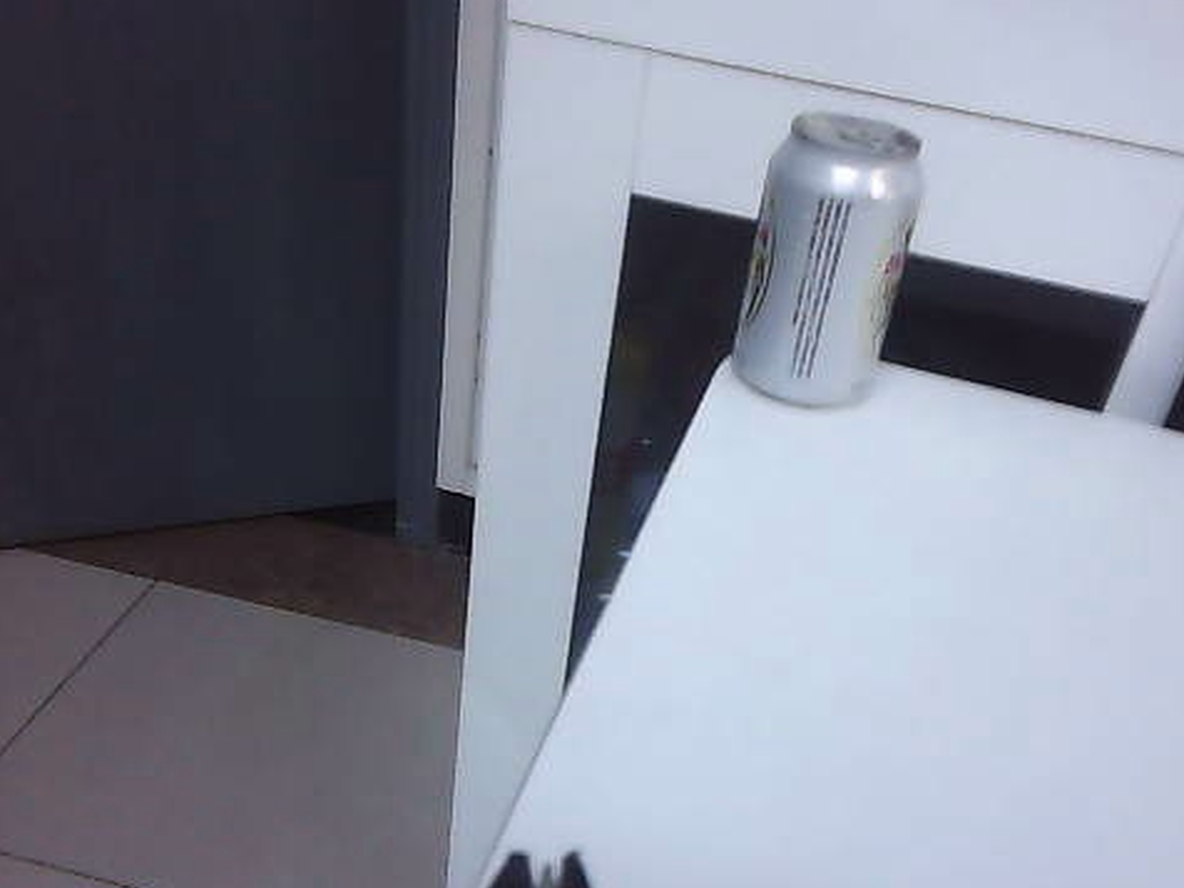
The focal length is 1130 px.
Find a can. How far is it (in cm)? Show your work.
Pixel: (829, 259)
Endpoints: (800, 403), (857, 117)
Size in pixels = √((857 − 800)² + (403 − 117)²) = 292 px
Physical size ≈ 12.2 cm
Depth = focal length × physical size / size in pixels = 1130 × 12.2 / 292 = 47.2 cm
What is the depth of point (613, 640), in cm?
35.4
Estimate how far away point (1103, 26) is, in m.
0.487
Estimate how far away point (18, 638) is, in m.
1.396
